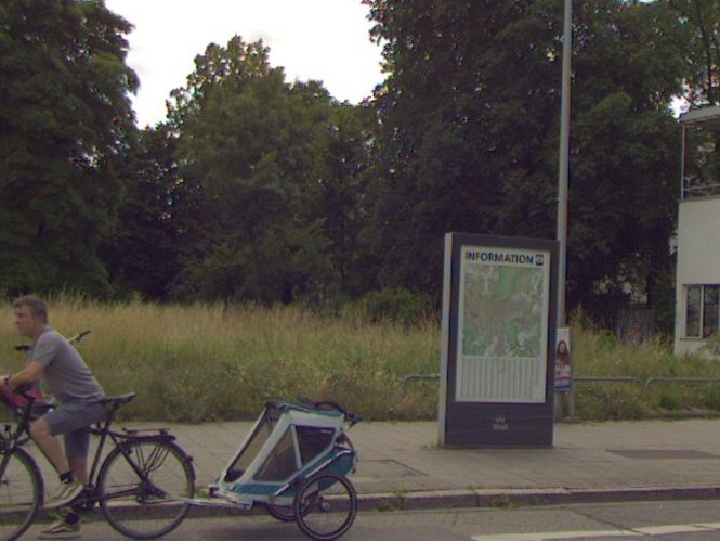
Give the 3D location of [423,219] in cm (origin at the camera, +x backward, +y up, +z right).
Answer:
(-3792, 172, 223)

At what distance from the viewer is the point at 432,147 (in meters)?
34.5

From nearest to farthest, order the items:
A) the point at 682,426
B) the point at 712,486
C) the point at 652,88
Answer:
1. the point at 712,486
2. the point at 682,426
3. the point at 652,88

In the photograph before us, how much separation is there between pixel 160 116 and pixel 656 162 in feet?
154

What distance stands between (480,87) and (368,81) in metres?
5.31

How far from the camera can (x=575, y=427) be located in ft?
43.1

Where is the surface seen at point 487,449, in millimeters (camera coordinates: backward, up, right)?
(-11026, -1780, 1316)

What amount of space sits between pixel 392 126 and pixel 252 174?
14.4 metres

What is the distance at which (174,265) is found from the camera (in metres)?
65.6

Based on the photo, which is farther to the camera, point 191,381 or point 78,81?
point 78,81

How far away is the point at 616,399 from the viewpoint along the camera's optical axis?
16.0m

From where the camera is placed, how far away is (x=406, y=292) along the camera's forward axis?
148ft

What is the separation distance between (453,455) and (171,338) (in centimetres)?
661

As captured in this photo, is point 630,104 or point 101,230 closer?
point 630,104

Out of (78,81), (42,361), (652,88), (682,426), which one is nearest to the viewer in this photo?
(42,361)

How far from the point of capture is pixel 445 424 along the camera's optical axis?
12.0 meters

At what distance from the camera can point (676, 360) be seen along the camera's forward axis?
18.2 m

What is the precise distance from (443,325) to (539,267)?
1396 mm

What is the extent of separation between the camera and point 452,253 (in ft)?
39.8

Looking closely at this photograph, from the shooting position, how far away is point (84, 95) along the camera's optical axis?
197 feet

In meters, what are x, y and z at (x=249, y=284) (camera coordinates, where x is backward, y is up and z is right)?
(-61.11, -0.78, -6.39)

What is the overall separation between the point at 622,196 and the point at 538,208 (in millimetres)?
2555

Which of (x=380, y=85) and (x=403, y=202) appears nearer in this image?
(x=380, y=85)
